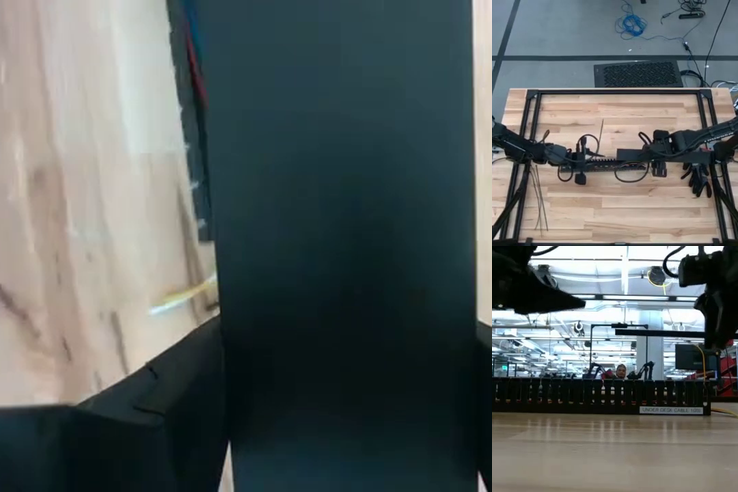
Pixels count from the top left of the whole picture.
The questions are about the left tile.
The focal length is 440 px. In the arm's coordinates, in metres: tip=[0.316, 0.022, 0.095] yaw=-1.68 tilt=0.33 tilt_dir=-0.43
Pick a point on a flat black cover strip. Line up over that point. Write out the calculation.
Flat black cover strip: pixel (336, 205)
Where the gripper would land: (342, 323)
Offset right in the picture ≈ -0.007 m
Offset up in the picture ≈ 0.027 m
Picture right, in the arm's axes = (cos(yaw), sin(yaw)) = (cos(-1.68), sin(-1.68)) = (-0.109, -0.994)
Picture up, in the arm's axes = (-sin(yaw), cos(yaw)) = (0.994, -0.109)
Move = offset right * picture right + offset up * picture up = -0.007 * (-0.109, -0.994) + 0.027 * (0.994, -0.109) = (0.028, 0.004) m
Target = tip + move = (0.316, 0.022) + (0.028, 0.004) = (0.344, 0.026) m
Length of the move = sqrt(0.028^2 + 0.004^2) = 0.028 m
Lined up before the move (within 0.02 m)? 0.028 >= 0.02, so no
